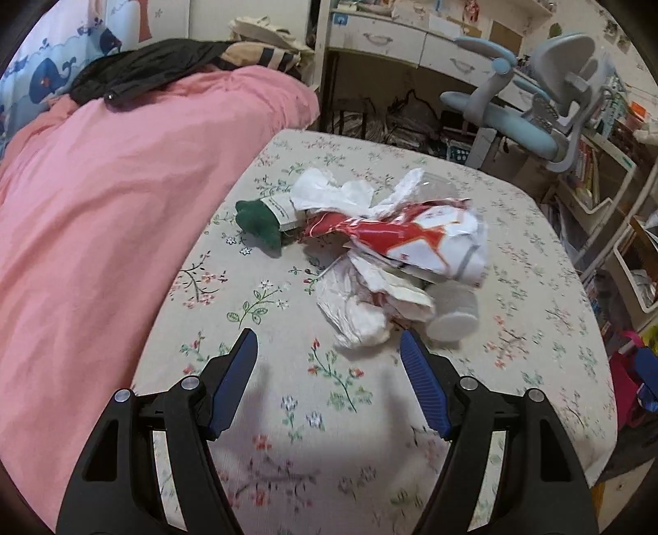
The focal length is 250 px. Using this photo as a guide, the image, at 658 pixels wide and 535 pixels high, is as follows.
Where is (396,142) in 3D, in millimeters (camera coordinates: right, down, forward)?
(395, -716, 1285)

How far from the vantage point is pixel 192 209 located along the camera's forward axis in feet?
0.70

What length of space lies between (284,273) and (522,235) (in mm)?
325

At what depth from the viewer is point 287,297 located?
0.18 meters

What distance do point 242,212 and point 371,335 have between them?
13.7 centimetres

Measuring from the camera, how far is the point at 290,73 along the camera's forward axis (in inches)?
24.37

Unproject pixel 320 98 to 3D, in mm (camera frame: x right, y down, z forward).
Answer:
(-33, -767, 964)

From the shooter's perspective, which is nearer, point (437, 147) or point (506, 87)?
point (506, 87)

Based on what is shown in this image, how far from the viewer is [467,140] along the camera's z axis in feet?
4.09

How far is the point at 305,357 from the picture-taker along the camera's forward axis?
149 millimetres

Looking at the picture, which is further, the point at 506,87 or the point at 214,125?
the point at 506,87

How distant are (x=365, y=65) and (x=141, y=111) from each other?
141.5cm

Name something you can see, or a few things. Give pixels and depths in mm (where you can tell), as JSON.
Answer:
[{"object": "flowery table", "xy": [535, 329], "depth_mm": 180}, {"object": "pink blanket", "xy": [103, 226]}]

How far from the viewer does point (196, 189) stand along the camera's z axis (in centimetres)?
22.6

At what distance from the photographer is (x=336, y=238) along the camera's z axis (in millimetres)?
222

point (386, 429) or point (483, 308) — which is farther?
point (483, 308)

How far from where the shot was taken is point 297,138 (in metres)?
0.35

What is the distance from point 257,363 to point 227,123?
0.32 meters
